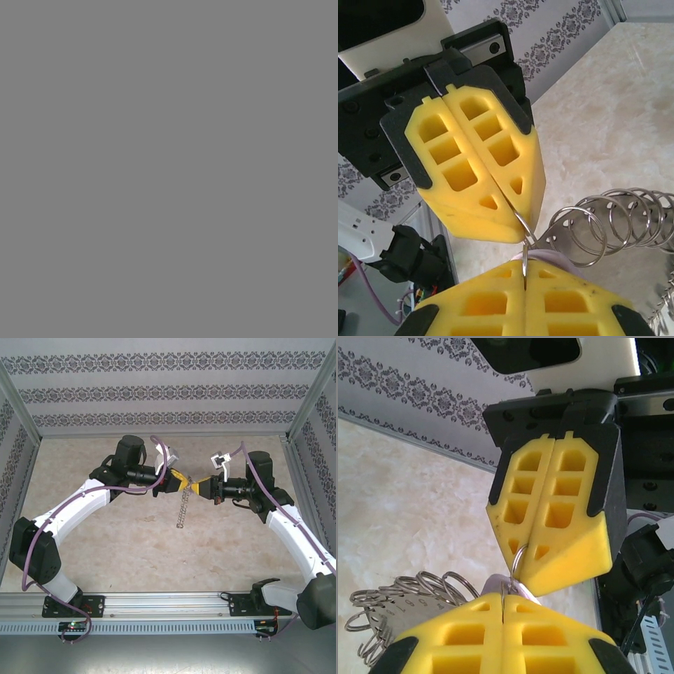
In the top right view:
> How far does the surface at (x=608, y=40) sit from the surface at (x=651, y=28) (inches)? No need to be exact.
approx 5 inches
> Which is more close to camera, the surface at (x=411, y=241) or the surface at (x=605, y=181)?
The surface at (x=605, y=181), I think.
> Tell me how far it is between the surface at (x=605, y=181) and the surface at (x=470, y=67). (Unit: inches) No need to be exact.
Estimated: 15 inches.
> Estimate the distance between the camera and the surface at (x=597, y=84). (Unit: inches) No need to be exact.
Its depth is about 25 inches.
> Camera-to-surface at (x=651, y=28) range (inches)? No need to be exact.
I'd estimate 25 inches.
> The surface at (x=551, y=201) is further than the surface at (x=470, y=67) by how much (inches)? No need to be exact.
15 inches, approximately.
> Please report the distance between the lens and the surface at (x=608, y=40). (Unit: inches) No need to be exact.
Its depth is about 28 inches.
